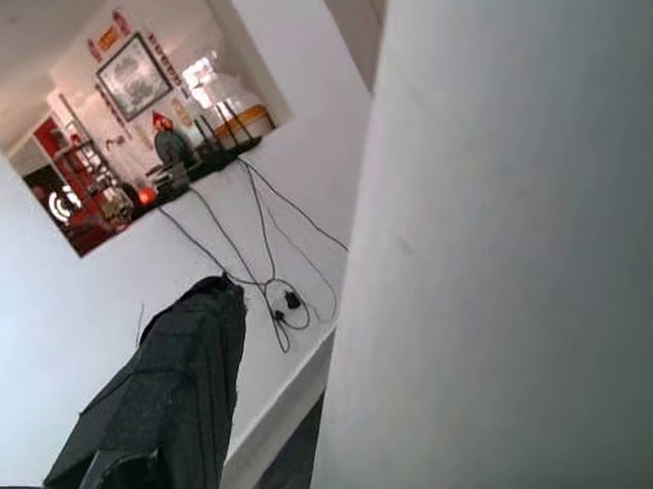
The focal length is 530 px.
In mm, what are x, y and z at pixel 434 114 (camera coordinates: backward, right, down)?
(-39, 8, -10)

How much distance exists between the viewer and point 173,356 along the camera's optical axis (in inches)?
2.98

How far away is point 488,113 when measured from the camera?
0.119 ft

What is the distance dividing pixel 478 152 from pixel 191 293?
2.94 inches

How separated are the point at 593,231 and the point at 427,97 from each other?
0.050 ft

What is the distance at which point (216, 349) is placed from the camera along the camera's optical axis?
8.4 centimetres

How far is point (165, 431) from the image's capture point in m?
0.066

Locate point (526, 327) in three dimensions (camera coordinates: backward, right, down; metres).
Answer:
(-0.041, 0.015, 0.006)

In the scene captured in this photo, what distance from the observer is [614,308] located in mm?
39

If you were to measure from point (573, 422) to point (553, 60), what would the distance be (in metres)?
0.029

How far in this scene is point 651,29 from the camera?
3.2cm

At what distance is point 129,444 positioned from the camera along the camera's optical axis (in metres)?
0.064

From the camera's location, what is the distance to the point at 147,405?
68mm

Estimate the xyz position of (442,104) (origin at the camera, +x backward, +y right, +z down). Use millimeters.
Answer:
(-38, 8, -10)

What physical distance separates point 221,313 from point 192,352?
14mm

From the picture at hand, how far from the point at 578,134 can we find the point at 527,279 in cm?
1.1

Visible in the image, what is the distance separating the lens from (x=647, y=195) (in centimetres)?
3.6

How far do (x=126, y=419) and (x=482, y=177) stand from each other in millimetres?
55
